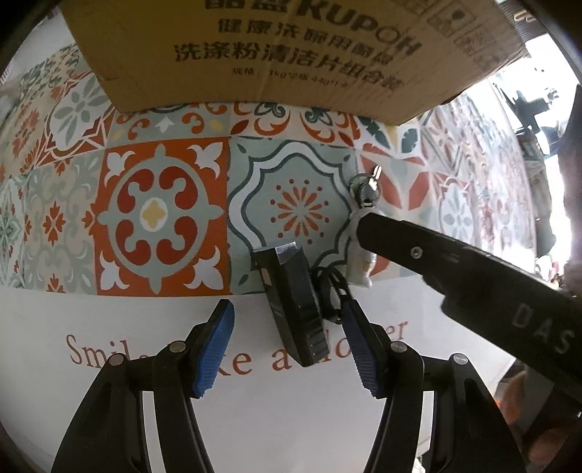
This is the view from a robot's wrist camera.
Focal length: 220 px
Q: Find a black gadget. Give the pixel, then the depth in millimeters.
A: (291, 302), 110 millimeters
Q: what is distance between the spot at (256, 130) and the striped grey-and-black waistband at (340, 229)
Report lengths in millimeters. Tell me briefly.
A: This image doesn't seem to have a striped grey-and-black waistband in it.
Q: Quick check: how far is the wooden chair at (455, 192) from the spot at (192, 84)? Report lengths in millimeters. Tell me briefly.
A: I can't answer that: there isn't a wooden chair in the photo.
